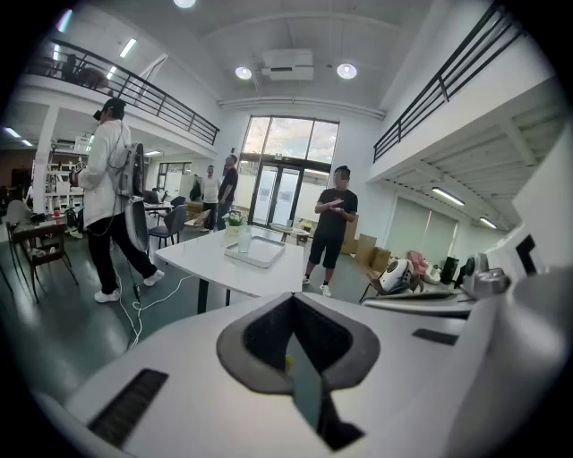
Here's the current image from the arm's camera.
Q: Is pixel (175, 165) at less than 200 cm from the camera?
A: no
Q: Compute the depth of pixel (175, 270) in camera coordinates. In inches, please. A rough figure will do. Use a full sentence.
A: Along the camera's viewing axis, pixel (175, 270) is 55 in out.
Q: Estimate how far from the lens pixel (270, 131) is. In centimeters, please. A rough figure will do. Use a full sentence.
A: The camera sees pixel (270, 131) at a depth of 456 cm.
